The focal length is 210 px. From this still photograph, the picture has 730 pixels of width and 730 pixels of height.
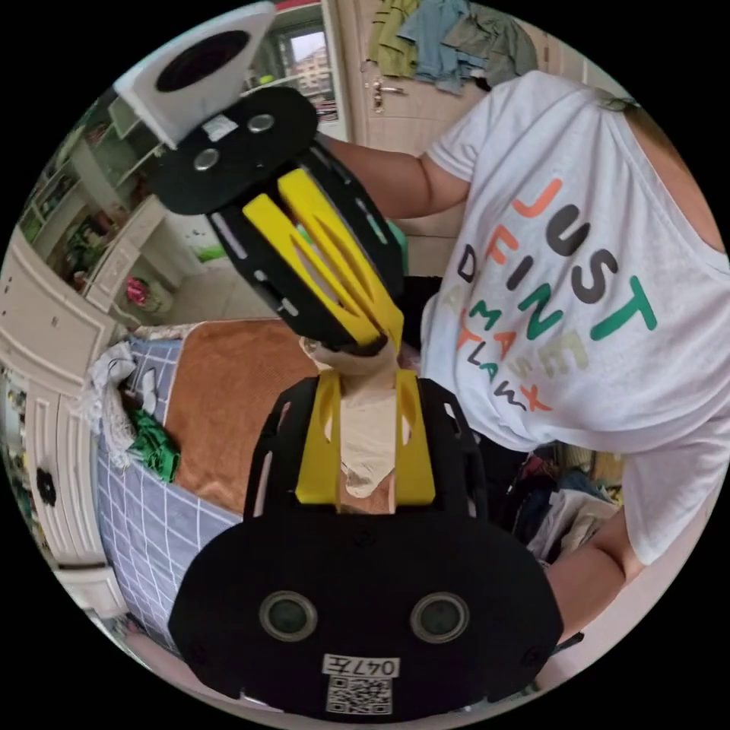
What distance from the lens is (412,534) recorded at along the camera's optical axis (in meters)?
0.046

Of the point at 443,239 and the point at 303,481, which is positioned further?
the point at 443,239

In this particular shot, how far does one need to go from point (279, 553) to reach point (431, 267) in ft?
6.192

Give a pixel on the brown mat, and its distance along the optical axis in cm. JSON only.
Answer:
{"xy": [228, 411], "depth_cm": 76.5}

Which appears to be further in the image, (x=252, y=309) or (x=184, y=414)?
(x=252, y=309)

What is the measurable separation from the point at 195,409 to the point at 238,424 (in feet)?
0.879

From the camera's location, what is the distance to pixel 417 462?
72 mm

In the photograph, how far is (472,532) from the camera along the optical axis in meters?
0.045

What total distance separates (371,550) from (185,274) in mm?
3183

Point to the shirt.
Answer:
[366, 441]

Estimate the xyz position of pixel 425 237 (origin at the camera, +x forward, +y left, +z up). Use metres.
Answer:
(1.748, -0.556, 1.252)

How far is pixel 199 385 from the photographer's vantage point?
81.1 cm

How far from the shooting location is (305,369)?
30.90 inches

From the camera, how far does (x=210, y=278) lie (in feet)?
6.303

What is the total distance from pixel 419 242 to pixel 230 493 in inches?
87.18

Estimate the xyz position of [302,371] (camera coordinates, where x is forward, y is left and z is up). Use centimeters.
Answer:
(78.3, 24.2, -0.4)

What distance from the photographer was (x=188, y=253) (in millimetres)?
1653

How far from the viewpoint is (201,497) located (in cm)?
64.0

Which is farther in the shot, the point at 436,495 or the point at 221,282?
the point at 221,282
